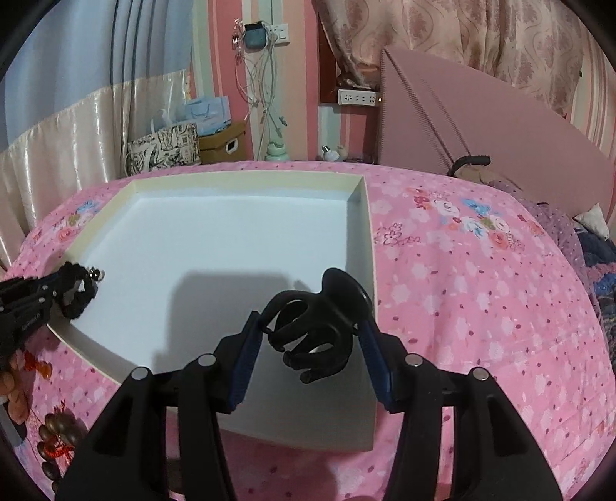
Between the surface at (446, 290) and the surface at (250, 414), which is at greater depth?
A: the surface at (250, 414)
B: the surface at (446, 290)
B
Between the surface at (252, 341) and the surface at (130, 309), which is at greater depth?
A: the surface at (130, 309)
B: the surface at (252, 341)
A
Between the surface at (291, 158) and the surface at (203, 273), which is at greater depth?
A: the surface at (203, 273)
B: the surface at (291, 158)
B
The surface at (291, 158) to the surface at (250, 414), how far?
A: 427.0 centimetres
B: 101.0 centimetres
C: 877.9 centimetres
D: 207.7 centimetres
B
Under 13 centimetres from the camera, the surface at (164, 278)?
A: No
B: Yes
A
